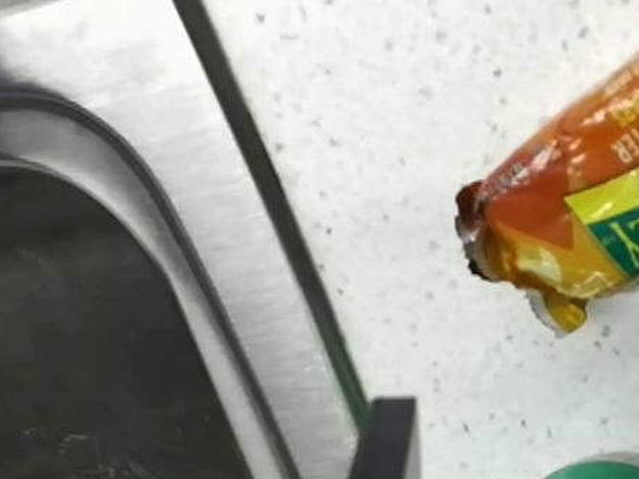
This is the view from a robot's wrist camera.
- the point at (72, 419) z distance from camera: 36 centimetres
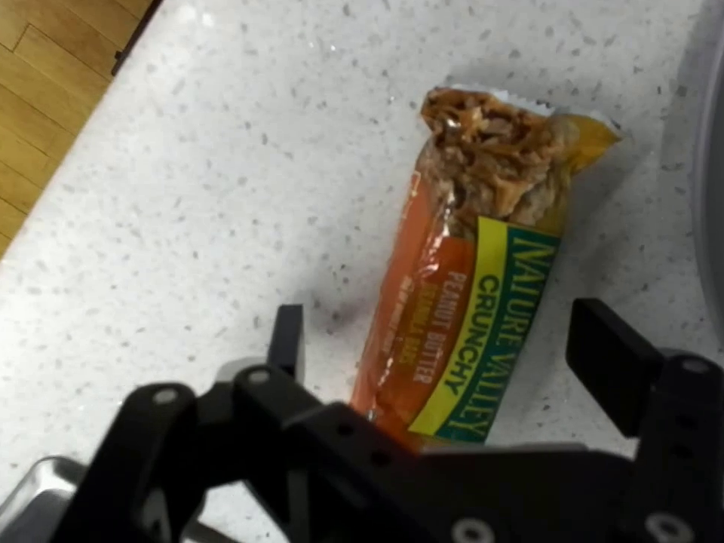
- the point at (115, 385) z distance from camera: 17 centimetres
